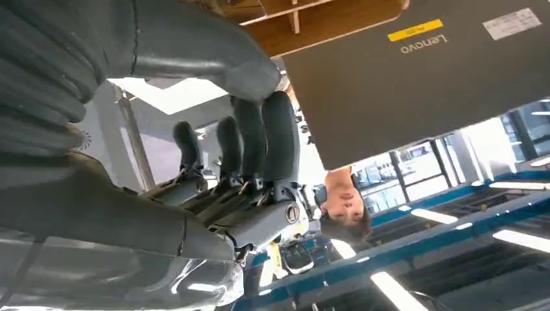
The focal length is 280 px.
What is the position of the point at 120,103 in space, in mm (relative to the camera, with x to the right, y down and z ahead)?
(-1090, -378, 1969)

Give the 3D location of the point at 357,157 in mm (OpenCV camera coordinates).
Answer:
(96, 0, 331)

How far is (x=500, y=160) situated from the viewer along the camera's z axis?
5.58m

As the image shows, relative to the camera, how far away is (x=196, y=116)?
11.000ft

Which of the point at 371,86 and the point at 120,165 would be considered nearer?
the point at 371,86

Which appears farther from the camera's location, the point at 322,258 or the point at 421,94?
the point at 322,258

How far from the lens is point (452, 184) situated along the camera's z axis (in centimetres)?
575.1

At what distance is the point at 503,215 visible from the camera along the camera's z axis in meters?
4.09

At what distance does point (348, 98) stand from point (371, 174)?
228.36 inches

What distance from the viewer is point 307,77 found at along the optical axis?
36.6 centimetres

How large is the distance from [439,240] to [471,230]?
489 millimetres

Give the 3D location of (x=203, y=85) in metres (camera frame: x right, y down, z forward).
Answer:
(-0.157, -0.160, 0.618)

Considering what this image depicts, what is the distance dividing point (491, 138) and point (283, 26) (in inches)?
269.86

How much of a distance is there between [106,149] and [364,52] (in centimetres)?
129.4

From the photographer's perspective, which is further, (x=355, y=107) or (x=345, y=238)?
(x=345, y=238)

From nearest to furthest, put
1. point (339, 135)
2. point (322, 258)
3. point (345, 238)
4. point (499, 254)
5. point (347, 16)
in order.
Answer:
point (347, 16)
point (339, 135)
point (345, 238)
point (499, 254)
point (322, 258)

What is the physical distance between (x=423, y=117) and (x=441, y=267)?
4180mm

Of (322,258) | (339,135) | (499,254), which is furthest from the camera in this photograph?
(322,258)

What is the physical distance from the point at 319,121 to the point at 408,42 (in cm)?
16.8

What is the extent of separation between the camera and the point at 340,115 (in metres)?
0.35

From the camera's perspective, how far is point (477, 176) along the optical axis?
569.1cm

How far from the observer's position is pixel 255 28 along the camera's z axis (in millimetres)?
249

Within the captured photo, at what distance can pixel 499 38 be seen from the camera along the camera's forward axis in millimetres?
365
